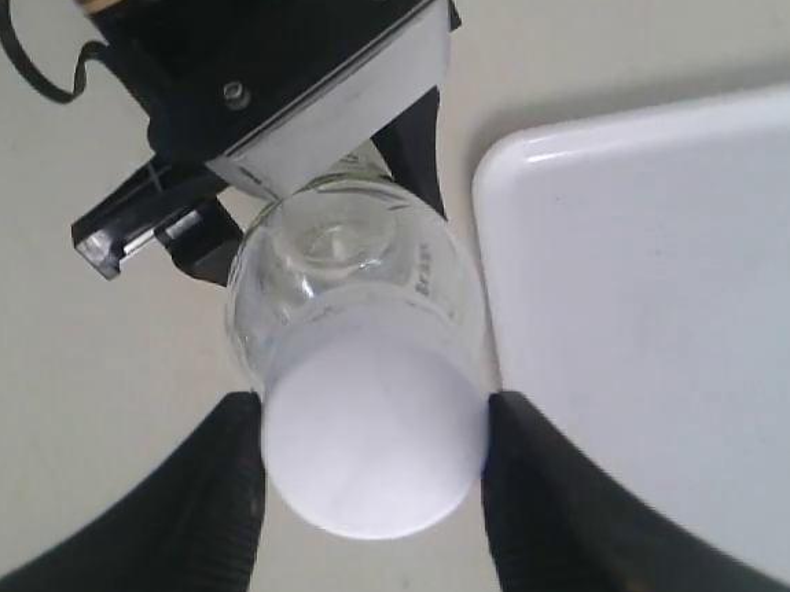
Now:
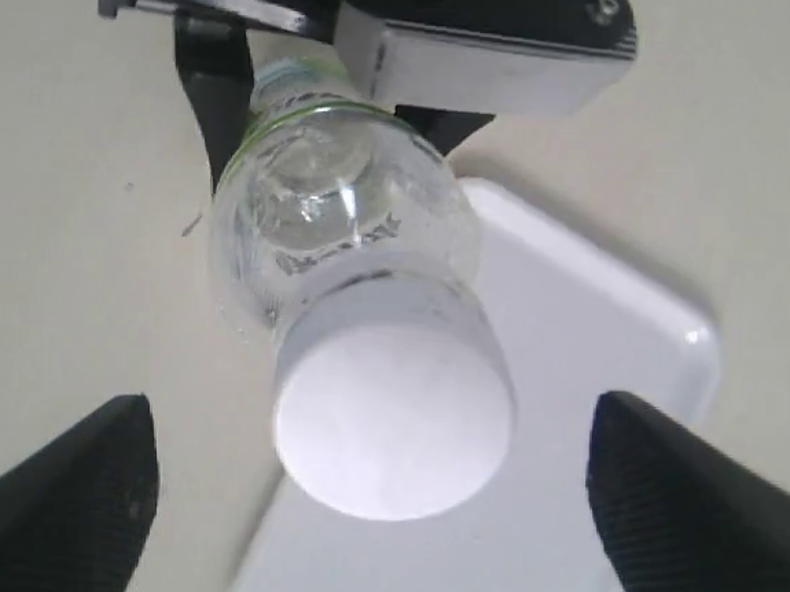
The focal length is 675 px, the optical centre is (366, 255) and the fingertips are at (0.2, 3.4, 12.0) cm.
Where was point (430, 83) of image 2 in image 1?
[306, 156]
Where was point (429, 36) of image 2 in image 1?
[264, 134]
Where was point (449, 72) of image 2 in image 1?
[310, 137]
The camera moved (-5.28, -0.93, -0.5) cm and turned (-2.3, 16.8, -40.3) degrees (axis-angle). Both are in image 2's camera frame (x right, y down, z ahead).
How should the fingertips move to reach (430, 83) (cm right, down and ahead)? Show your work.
Match in image 1: (306, 156)
Lens distortion: small
With the camera's turn undone = (306, 156) rotated by (2.3, -16.8, 40.3) degrees = (207, 38)
Parallax in x = 207 - 430 = -223 px
Pixels from centre = 207 - 366 = -159 px
Depth = (focal length × move right - pixels from centre × move ahead) / parallax = (675 × (-5.28) - (-159) × (-0.5)) / (-223) = (-3564 - 79.5) / (-223) = -3643.5 / (-223) = 16.3 cm
Right of the camera = (x - centre x) × depth / focal length = (430 - 366) × 16.3 / 675 = 1.5 cm
Down from the camera = (y - centre y) × depth / focal length = (83 - 255) × 16.3 / 675 = -4.2 cm
Offset = (right, down, depth) - fingertips = (1.5, -4.2, 16.3) - (0.2, 3.4, 12.0) = (1.3, -7.6, 4.3) cm
Is that point where the fingertips would close? no
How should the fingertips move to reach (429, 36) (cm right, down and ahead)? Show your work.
Match in image 1: (264, 134)
Lens distortion: small
With the camera's turn undone = (264, 134) rotated by (2.3, -16.8, 40.3) degrees = (187, -12)
Parallax in x = 187 - 429 = -242 px
Pixels from centre = 187 - 366 = -179 px
Depth = (focal length × move right - pixels from centre × move ahead) / parallax = (675 × (-5.28) - (-179) × (-0.5)) / (-242) = (-3564 - 89.5) / (-242) = -3653.5 / (-242) = 15.1 cm
Right of the camera = (x - centre x) × depth / focal length = (429 - 366) × 15.1 / 675 = 1.4 cm
Down from the camera = (y - centre y) × depth / focal length = (36 - 255) × 15.1 / 675 = -4.9 cm
Offset = (right, down, depth) - fingertips = (1.4, -4.9, 15.1) - (0.2, 3.4, 12.0) = (1.2, -8.3, 3.1) cm
Is that point where the fingertips would close? no
